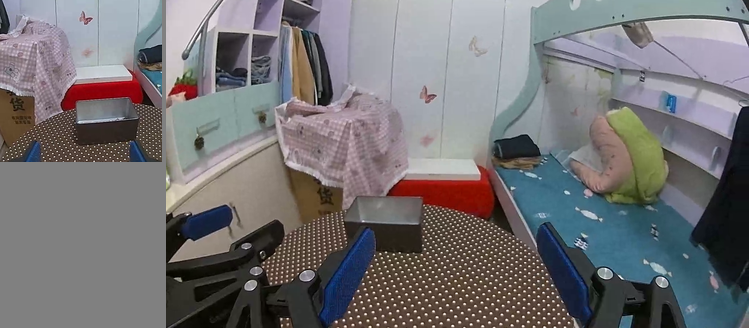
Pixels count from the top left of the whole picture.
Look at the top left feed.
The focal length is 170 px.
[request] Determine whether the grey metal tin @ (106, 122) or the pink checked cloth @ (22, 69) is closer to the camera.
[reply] Of the grey metal tin @ (106, 122) and the pink checked cloth @ (22, 69), the lower depth value goes to the grey metal tin.
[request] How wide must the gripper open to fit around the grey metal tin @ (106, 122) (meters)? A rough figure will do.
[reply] The real-world width of the grey metal tin @ (106, 122) is close to 0.14 m.
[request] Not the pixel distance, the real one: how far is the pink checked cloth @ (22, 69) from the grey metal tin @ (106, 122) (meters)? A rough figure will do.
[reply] Measured point to point, the pink checked cloth @ (22, 69) and the grey metal tin @ (106, 122) are 0.73 m apart.
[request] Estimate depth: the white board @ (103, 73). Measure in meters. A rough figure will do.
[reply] Looking through the camera, the white board @ (103, 73) is about 1.59 m away.
